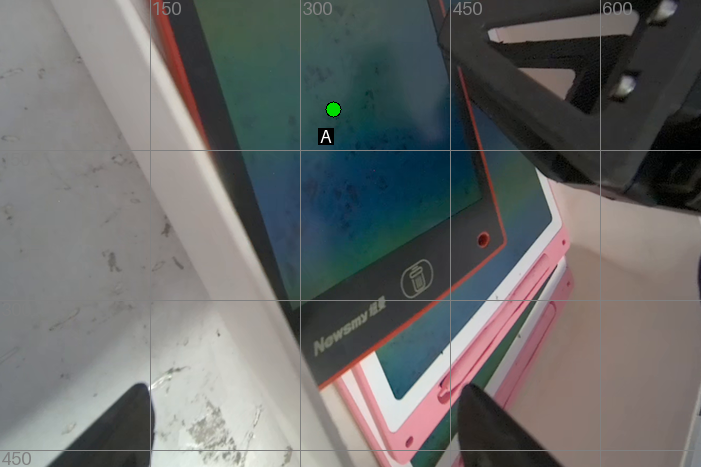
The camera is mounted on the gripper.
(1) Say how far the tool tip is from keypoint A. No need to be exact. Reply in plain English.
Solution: From the end effector fingertips to keypoint A it is 0.08 m.
